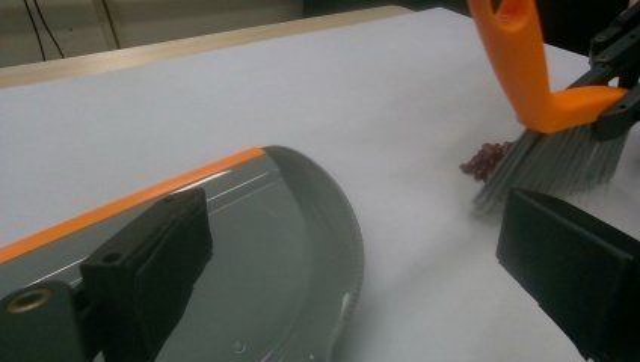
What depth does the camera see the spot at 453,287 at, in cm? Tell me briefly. That's 17.7 cm.
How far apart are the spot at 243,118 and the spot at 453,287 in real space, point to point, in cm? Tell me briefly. Roughly 20.1 cm.
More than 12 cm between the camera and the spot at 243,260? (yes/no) Yes
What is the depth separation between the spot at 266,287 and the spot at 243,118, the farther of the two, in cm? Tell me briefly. About 11.0 cm.
